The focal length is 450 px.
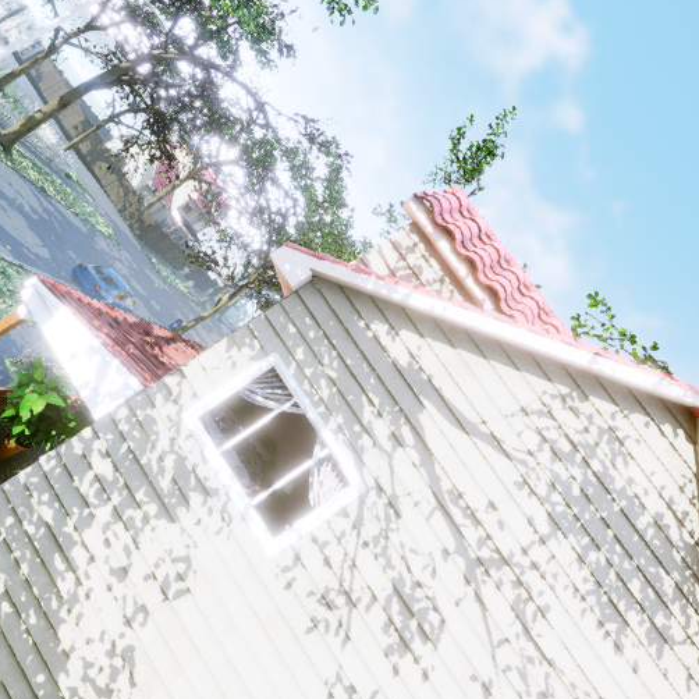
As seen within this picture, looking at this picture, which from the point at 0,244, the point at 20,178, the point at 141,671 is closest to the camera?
the point at 141,671

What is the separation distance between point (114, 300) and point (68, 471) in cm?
1473

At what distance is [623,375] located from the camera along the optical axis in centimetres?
554

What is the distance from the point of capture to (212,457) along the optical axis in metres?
5.39

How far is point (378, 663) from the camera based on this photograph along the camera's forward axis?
531cm

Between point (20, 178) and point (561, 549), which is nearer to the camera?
point (561, 549)

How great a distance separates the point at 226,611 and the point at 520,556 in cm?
350

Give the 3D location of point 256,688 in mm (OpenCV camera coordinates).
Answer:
(-1066, 3824, 5186)

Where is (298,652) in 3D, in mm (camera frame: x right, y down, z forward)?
(-601, 3456, 5259)

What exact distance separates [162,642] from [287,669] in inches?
57.8

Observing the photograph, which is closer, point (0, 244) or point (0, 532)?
point (0, 532)

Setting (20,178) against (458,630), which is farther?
(20,178)

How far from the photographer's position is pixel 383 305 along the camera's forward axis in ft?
18.7

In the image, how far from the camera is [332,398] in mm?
5560

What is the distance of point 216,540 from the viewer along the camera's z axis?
530cm

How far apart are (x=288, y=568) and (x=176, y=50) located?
23555 millimetres

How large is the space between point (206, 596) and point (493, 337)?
463 centimetres

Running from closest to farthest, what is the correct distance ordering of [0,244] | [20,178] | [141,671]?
[141,671], [0,244], [20,178]

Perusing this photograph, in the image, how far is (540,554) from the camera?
5.54 metres

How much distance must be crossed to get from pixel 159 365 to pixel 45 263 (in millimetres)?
13024

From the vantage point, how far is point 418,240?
631 centimetres

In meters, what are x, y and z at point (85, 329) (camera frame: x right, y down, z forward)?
(-3.35, -0.26, 5.43)

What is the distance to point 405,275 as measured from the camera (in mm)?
6246
